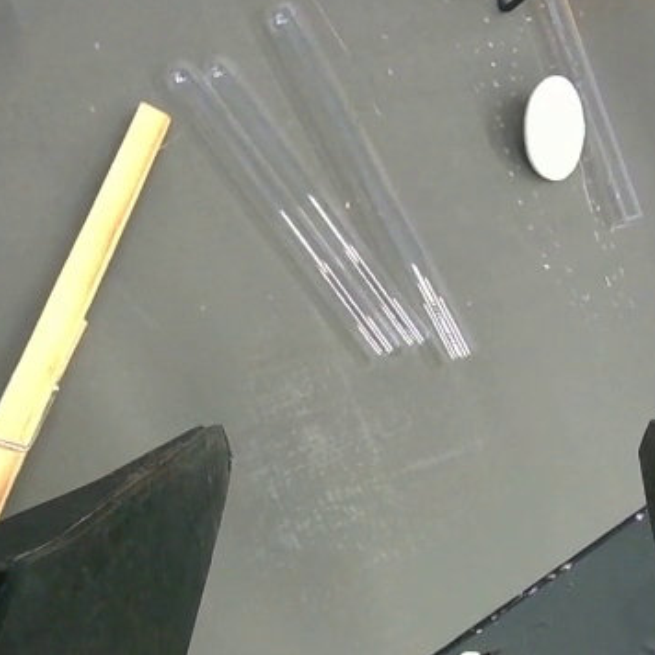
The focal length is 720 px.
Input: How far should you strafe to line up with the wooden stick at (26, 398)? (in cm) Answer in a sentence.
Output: The side offset from the fingertips to the wooden stick at (26, 398) works out to 13.2 centimeters to the left.
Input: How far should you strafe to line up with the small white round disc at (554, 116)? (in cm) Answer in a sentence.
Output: The side offset from the fingertips to the small white round disc at (554, 116) works out to 6.3 centimeters to the right.
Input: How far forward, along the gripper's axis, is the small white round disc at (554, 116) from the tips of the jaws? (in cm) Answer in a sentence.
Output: Projected onto the approach axis, the distance from the fingertips to the small white round disc at (554, 116) comes to 25.4 centimeters.
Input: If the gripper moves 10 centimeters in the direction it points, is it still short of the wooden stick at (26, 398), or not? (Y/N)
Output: N
